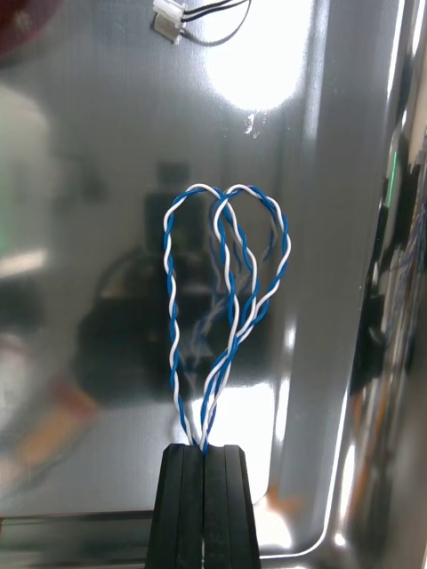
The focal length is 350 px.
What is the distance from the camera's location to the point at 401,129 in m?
0.11

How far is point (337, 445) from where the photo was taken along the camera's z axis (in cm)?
13.7

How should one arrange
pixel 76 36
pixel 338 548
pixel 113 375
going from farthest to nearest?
pixel 338 548
pixel 113 375
pixel 76 36

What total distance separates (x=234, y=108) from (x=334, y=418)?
0.12 meters

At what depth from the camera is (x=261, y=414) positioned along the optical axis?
131 millimetres

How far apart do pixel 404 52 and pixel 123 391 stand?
5.68 inches

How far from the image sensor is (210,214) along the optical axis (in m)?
0.11

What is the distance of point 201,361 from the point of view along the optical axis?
4.89 inches

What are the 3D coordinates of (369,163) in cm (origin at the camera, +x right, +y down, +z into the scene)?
(5.4, -4.0, 11.6)

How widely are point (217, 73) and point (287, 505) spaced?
0.528 feet

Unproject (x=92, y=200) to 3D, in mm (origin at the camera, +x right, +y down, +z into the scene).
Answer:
(-35, -26, 109)

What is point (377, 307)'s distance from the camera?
0.12 metres

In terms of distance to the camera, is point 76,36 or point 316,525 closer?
point 76,36

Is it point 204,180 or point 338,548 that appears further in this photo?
point 338,548

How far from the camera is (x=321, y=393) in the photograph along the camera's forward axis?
0.13m

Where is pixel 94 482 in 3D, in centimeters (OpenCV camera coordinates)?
(-4.2, 7.4, 13.0)

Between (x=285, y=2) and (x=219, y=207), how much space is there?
2.50 inches

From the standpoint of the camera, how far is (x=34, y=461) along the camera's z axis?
0.13 meters

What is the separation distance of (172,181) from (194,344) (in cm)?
5.5

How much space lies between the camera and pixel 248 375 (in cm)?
12.7

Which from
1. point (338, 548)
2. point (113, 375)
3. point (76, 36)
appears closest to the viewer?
point (76, 36)

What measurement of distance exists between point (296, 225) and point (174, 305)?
0.161 ft

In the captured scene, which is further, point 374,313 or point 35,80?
point 374,313
